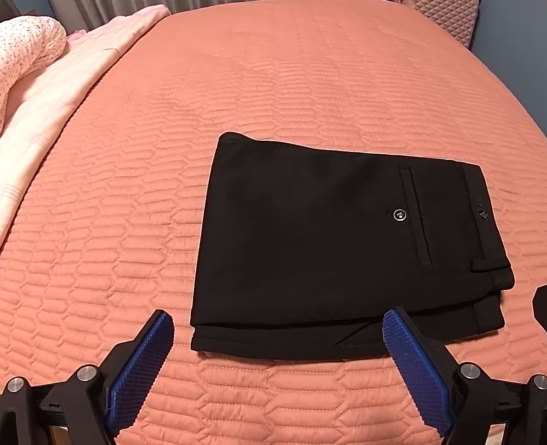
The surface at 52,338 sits 26.6 centimetres from the camera.
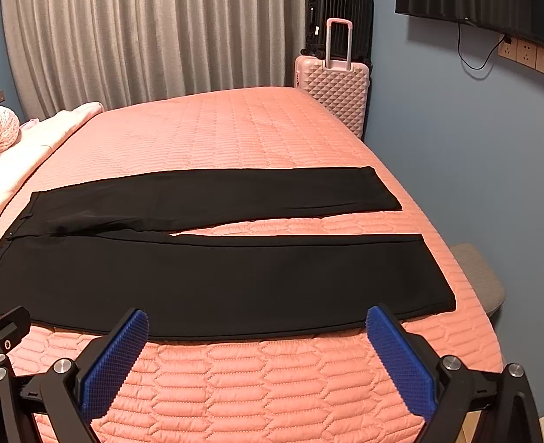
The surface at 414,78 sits 112.4 centimetres from the camera.
